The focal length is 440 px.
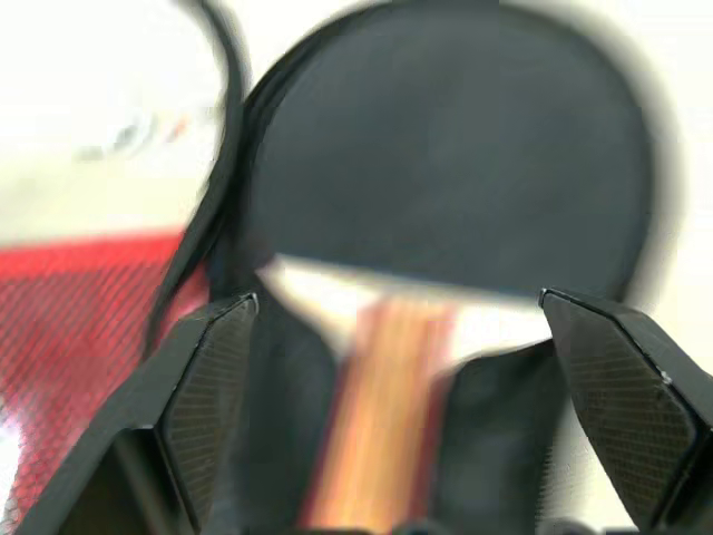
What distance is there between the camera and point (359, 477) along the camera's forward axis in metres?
0.146

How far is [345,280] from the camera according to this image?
17.3cm

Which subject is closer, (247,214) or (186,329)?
(186,329)

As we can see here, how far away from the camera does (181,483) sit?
6.4 cm

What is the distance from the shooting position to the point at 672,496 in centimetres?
6.3

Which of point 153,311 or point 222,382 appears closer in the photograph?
point 222,382

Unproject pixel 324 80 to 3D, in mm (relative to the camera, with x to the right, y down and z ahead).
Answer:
(-12, -89, 209)

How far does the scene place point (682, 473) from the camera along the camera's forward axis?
61mm

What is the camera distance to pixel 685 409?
6.1cm

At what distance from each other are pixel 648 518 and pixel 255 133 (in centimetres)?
19.0

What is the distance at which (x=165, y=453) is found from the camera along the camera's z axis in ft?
0.197

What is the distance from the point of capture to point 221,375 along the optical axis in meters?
0.080

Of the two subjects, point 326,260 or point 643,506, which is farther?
point 326,260

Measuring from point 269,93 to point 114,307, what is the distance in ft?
0.391

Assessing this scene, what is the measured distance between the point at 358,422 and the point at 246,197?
0.103 metres

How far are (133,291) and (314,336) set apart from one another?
77 mm

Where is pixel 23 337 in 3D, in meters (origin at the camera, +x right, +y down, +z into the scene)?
(-0.133, 0.029, 0.177)

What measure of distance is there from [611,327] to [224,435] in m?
0.073

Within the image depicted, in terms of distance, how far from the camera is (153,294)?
0.175 meters

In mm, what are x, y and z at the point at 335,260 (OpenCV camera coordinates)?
(-6, -3, 176)
